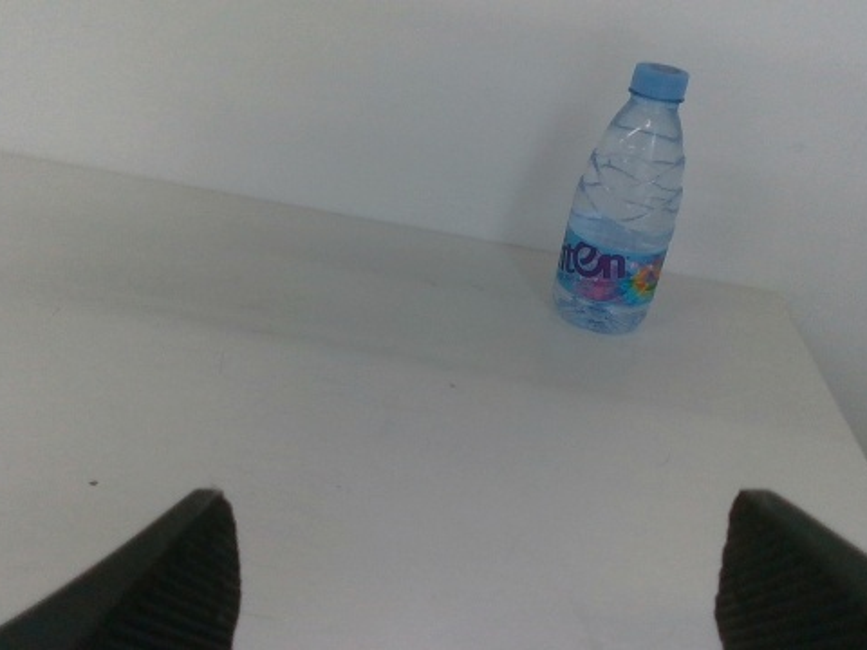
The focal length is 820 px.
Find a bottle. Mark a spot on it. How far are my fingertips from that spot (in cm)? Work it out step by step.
Where the fingertips would meet: pixel (487, 542), depth ~ 11.9 cm
Bottle: pixel (625, 206), depth ~ 49.9 cm
Ahead = object depth - fingertip depth = 49.9 - 11.9 = 38.0 cm
Right of the fingertips ~ 10.6 cm
Down from the fingertips ~ -10.4 cm
Distance = sqrt(ahead**2 + right**2 + down**2) = sqrt(38.0**2 + 10.6**2 + (-10.4)**2) = 40.8 cm
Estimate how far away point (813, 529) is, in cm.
10.0
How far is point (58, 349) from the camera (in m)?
0.438
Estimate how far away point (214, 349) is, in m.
0.461
